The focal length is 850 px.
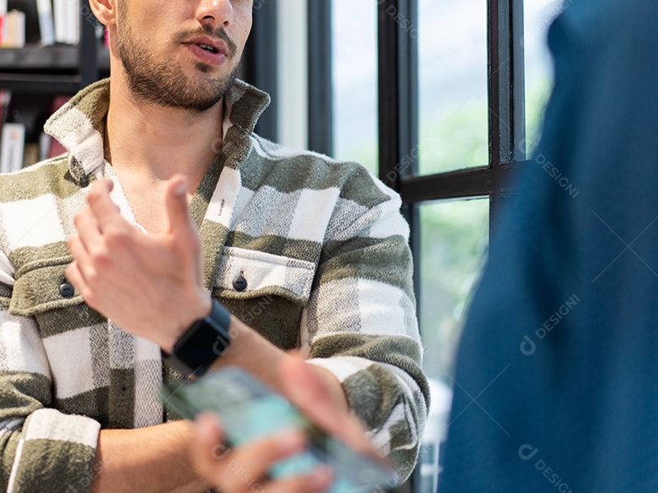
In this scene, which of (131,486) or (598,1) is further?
(131,486)

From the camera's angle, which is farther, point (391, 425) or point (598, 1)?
point (391, 425)

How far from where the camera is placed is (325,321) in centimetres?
125

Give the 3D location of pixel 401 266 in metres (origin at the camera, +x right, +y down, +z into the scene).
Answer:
(0.11, 0.03, 1.32)

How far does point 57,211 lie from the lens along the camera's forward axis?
1340mm

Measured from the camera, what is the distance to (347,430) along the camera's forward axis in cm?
51

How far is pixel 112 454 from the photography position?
1.10 metres

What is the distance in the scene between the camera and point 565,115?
0.41m

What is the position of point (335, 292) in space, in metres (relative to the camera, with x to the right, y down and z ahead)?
(0.01, 0.07, 1.27)

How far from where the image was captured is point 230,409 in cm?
60

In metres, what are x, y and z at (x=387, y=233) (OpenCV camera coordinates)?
(0.09, -0.02, 1.36)

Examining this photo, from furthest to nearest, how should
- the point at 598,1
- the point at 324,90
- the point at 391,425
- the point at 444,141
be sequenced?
1. the point at 324,90
2. the point at 444,141
3. the point at 391,425
4. the point at 598,1

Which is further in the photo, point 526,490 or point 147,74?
point 147,74

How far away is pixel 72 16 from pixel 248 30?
30.4 inches

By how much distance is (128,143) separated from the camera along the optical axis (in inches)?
57.0

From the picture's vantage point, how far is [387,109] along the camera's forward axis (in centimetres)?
193

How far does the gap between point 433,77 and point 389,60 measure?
14cm

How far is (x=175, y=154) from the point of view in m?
1.44

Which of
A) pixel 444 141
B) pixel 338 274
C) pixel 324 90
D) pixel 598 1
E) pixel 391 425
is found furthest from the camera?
pixel 324 90

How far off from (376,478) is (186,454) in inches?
25.3

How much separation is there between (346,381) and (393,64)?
106 cm

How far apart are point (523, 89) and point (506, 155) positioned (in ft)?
0.37

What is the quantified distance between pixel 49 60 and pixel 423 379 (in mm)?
1329
